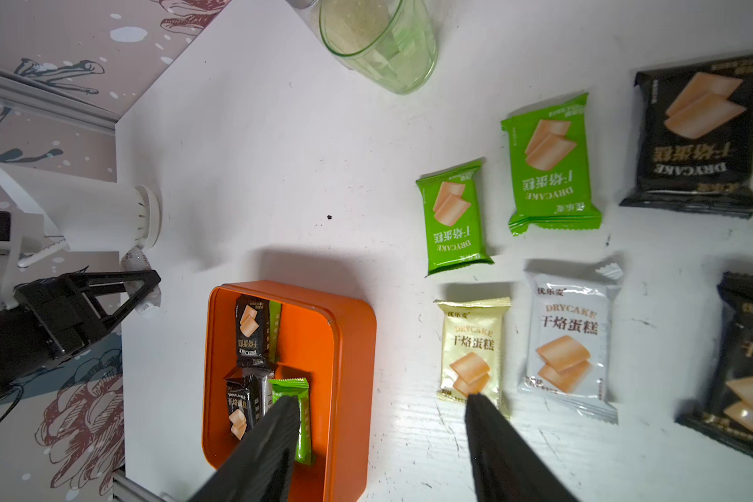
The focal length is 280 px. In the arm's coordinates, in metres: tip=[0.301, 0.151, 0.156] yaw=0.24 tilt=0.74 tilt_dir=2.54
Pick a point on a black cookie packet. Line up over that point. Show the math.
Black cookie packet: at (700, 100)
Where the gripper would land: (472, 332)
Gap right in the image: about 0.122 m
Gap up in the image: about 0.130 m
Image right, in the arm's axes = (cos(yaw), sin(yaw)) = (cos(0.24), sin(0.24)) = (0.971, 0.238)
Image up, in the arm's axes = (-sin(yaw), cos(yaw)) = (-0.238, 0.971)
Move = gap right * image right + gap up * image up = 0.122 * (0.971, 0.238) + 0.130 * (-0.238, 0.971) = (0.088, 0.155) m
Goal = tip + move = (0.301, 0.151) + (0.088, 0.155) = (0.389, 0.306) m
Length of the move = sqrt(0.088^2 + 0.155^2) = 0.178 m
Lined up before the move (within 0.02 m)? 0.178 >= 0.02, so no
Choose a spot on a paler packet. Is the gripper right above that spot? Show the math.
Paler packet: at (569, 325)
Where the gripper would land: (472, 332)
Gap right in the image: about 0.061 m
Gap up in the image: about 0.012 m
Image right, in the arm's axes = (cos(yaw), sin(yaw)) = (cos(0.24), sin(0.24)) = (0.971, 0.238)
Image up, in the arm's axes = (-sin(yaw), cos(yaw)) = (-0.238, 0.971)
Move = gap right * image right + gap up * image up = 0.061 * (0.971, 0.238) + 0.012 * (-0.238, 0.971) = (0.056, 0.026) m
Goal = tip + move = (0.301, 0.151) + (0.056, 0.026) = (0.357, 0.177) m
Length of the move = sqrt(0.056^2 + 0.026^2) = 0.062 m
Lined up (within 0.02 m)? 0.062 >= 0.02, so no
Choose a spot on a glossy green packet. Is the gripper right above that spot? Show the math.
Glossy green packet: at (547, 131)
Where the gripper would land: (472, 332)
Gap right in the image: about 0.051 m
Gap up in the image: about 0.130 m
Image right, in the arm's axes = (cos(yaw), sin(yaw)) = (cos(0.24), sin(0.24)) = (0.971, 0.238)
Image up, in the arm's axes = (-sin(yaw), cos(yaw)) = (-0.238, 0.971)
Move = gap right * image right + gap up * image up = 0.051 * (0.971, 0.238) + 0.130 * (-0.238, 0.971) = (0.019, 0.138) m
Goal = tip + move = (0.301, 0.151) + (0.019, 0.138) = (0.320, 0.289) m
Length of the move = sqrt(0.019^2 + 0.138^2) = 0.139 m
Lined up (within 0.02 m)? 0.139 >= 0.02, so no
